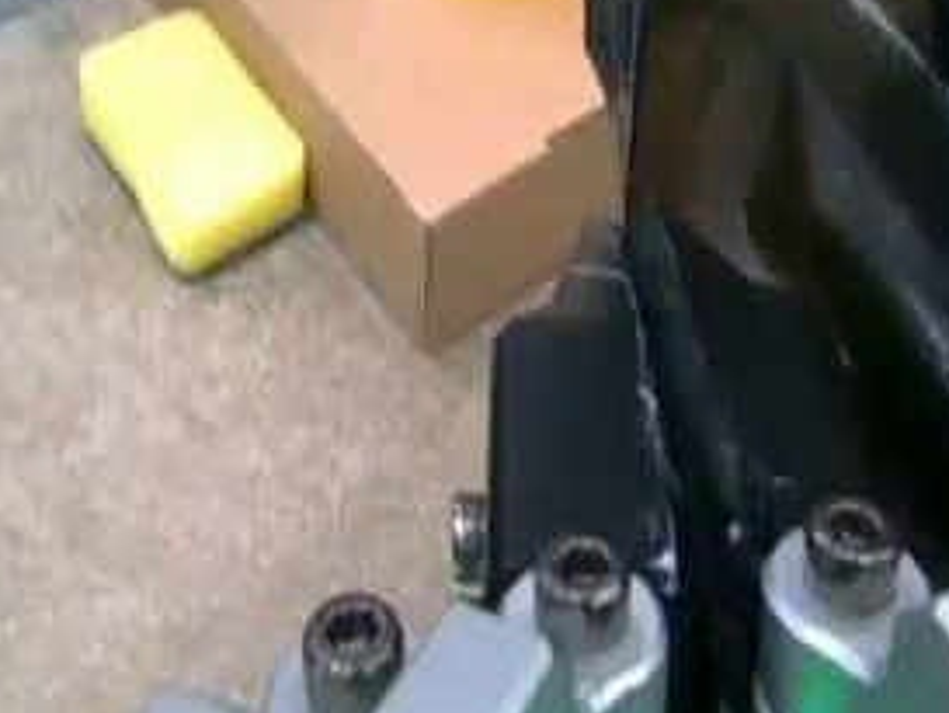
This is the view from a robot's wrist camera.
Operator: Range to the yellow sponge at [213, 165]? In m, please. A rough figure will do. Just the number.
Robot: 0.51
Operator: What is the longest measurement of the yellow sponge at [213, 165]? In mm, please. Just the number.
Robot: 110
